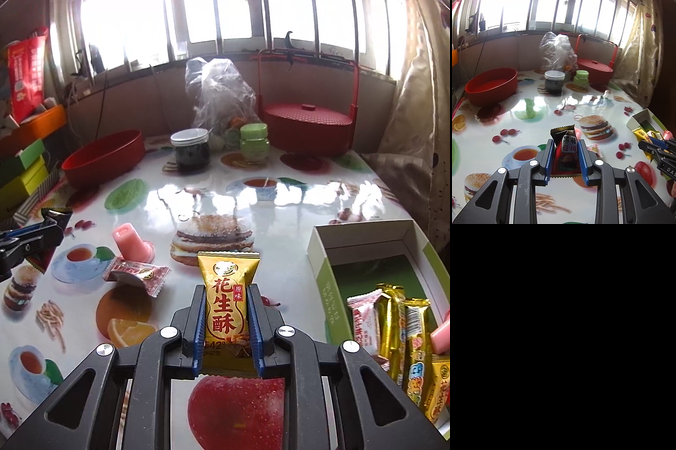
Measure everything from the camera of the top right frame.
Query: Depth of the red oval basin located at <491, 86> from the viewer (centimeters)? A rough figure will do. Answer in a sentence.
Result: The red oval basin located at <491, 86> has a depth from the camera of 35 cm.
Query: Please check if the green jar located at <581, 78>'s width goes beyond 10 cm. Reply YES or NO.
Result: NO
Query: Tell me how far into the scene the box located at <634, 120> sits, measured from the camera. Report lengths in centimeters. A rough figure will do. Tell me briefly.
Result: The box located at <634, 120> sits 26 cm from the camera.
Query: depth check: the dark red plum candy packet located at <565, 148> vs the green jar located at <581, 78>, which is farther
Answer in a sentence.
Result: Given the dark red plum candy packet located at <565, 148> and the green jar located at <581, 78>, the farther one from the lens is the green jar.
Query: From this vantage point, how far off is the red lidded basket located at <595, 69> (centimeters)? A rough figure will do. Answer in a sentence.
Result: From the viewpoint of this photo, the red lidded basket located at <595, 69> is 43 cm away.
